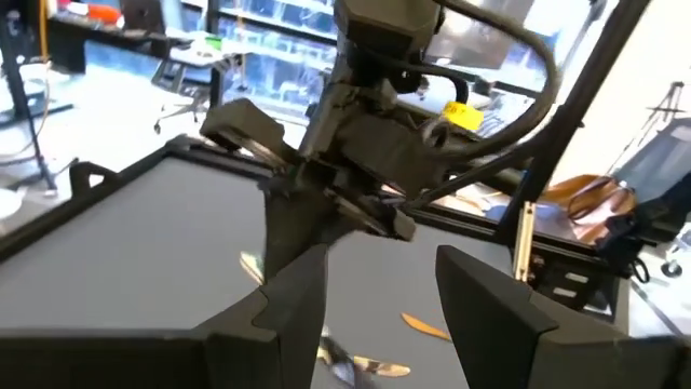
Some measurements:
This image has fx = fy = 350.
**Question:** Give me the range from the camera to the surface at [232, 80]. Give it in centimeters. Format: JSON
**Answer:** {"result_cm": 219.8}

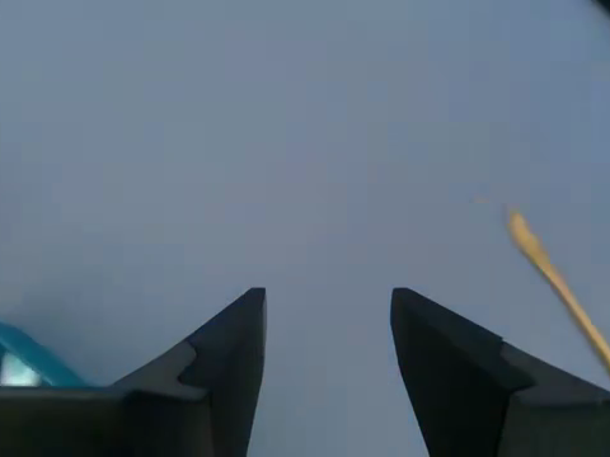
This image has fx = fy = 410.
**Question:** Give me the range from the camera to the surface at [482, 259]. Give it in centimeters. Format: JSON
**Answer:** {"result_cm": 31.5}

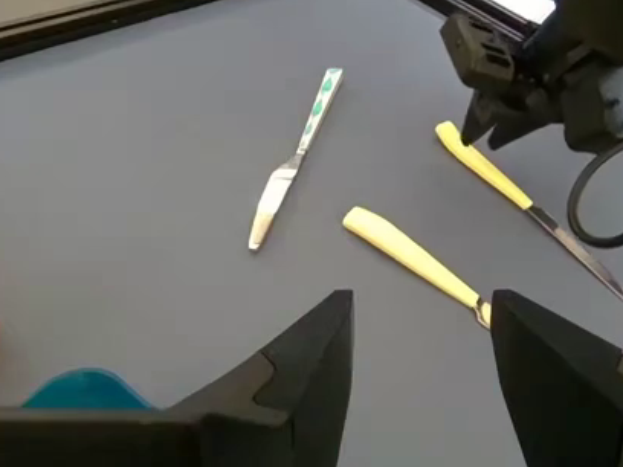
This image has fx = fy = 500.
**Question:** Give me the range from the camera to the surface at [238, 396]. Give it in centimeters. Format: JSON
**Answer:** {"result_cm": 6.3}

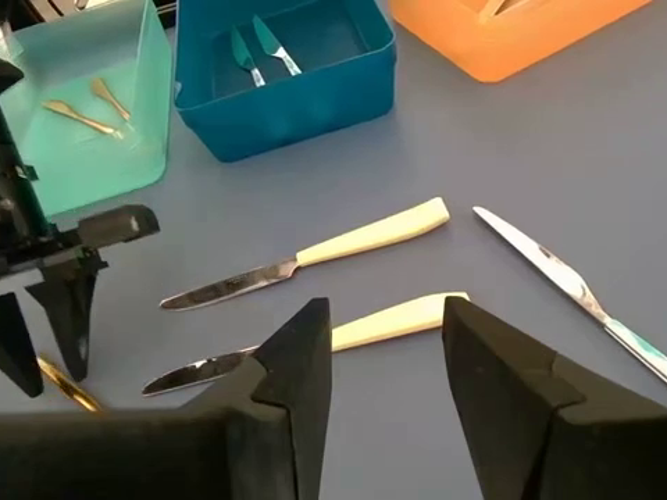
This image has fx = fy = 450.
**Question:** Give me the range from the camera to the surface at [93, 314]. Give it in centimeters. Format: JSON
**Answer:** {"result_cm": 34.4}

